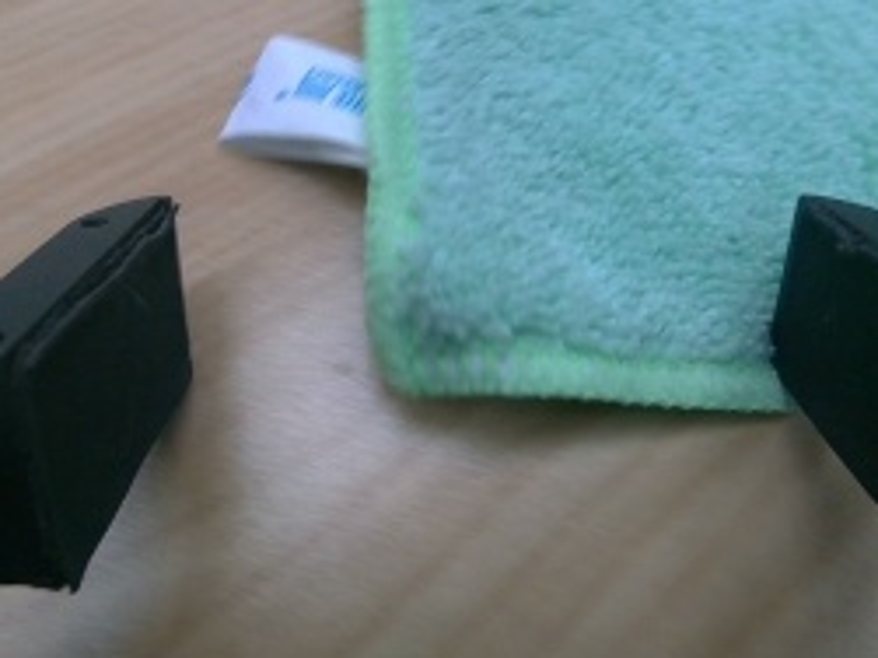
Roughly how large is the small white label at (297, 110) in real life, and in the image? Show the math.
Actual span ≈ 1.9 cm
Endpoints: (292, 158), (306, 40)
Span in pixels = sqrt((306 - 292)^2 + (158 - 40)^2) = 119 px
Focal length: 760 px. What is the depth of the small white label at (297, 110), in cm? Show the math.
Distance = focal length * actual span / span in pixels = 760 * 1.9 / 119 = 12.1 cm
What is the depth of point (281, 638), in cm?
8.7
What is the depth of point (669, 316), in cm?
9.3
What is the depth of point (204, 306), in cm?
10.4
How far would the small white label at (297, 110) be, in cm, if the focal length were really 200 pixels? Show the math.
Distance = focal length * actual span / span in pixels = 200 * 1.9 / 119 = 3.2 cm
